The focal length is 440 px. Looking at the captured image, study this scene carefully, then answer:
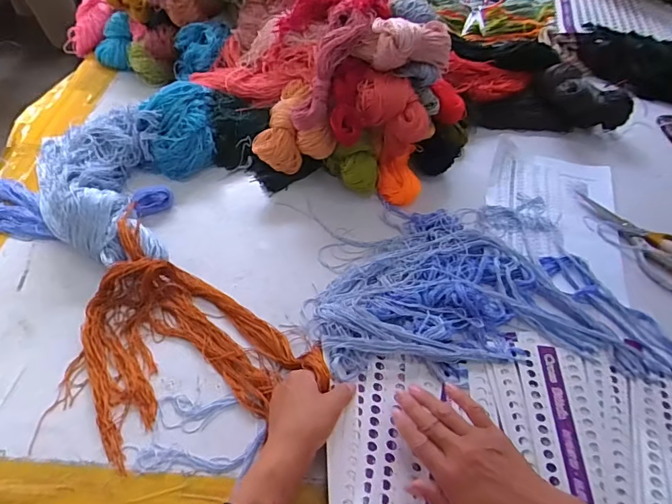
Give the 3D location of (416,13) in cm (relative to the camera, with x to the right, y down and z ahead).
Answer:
(12.3, -36.6, 67.5)

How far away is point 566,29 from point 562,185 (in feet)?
1.77

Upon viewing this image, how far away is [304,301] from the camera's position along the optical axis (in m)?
0.60

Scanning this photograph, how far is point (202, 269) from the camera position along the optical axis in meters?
0.62

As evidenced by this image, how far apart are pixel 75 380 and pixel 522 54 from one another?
98.5cm

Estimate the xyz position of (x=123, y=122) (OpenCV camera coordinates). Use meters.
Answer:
(-0.348, -0.211, 0.721)

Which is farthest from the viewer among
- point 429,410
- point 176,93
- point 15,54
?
point 15,54

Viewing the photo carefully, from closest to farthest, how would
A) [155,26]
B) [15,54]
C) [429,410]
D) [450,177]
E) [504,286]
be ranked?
[429,410] < [504,286] < [450,177] < [155,26] < [15,54]

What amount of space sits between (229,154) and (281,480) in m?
0.52

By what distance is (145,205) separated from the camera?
66.1 centimetres

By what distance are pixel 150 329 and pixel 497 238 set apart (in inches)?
20.14

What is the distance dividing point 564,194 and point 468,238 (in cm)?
25.0

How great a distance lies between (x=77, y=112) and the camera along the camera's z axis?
2.674 ft

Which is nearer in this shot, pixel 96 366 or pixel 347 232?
pixel 96 366

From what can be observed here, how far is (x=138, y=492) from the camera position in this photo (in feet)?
1.48

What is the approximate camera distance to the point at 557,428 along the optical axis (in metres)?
0.51

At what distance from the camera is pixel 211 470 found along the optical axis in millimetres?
465

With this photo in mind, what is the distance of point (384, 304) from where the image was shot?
0.58 metres

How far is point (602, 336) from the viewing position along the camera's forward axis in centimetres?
59.4

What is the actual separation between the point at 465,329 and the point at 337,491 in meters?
0.26

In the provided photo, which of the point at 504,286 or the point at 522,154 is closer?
the point at 504,286

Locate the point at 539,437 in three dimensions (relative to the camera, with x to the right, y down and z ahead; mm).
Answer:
(231, 211, 502)

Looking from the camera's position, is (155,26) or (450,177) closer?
(450,177)
